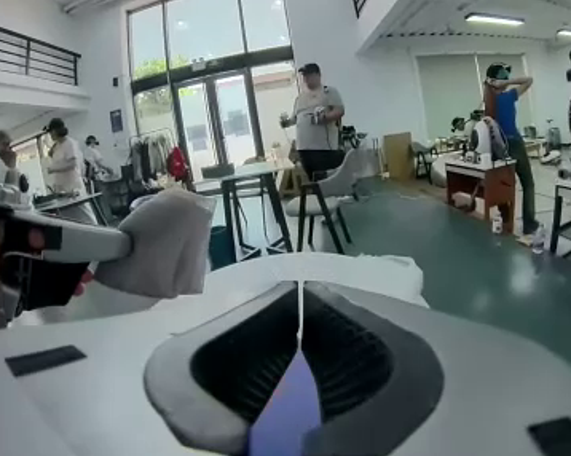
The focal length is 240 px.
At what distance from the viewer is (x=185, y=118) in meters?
3.978

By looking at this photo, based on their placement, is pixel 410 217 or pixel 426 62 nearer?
pixel 410 217

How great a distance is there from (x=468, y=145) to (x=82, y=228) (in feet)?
8.250

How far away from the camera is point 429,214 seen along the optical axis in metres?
2.197

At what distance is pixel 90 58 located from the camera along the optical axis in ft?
10.948

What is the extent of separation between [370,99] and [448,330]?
14.070 feet

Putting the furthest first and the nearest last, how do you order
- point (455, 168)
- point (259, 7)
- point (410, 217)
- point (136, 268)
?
point (259, 7) > point (410, 217) > point (455, 168) > point (136, 268)

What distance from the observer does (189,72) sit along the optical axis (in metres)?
3.639

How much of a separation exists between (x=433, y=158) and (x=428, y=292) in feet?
10.610

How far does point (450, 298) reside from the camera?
3.790 ft

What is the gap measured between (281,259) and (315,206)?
102.0 centimetres

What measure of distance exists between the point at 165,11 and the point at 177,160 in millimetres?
2969

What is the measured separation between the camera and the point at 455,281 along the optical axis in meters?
1.259

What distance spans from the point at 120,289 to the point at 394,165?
4.202 metres

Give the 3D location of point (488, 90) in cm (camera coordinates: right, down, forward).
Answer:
(180.3, -110.5, 146.7)

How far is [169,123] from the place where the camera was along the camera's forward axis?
3.985 m

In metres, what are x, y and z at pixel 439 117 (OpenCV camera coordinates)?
(2.774, -1.858, 3.506)

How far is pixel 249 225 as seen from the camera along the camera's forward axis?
9.077 feet

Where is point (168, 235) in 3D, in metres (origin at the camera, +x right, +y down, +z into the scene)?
(-0.105, 0.010, 0.212)

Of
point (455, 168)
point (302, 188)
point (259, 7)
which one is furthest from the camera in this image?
point (259, 7)

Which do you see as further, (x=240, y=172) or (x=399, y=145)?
(x=399, y=145)

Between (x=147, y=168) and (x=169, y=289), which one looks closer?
(x=169, y=289)

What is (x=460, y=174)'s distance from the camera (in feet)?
6.379
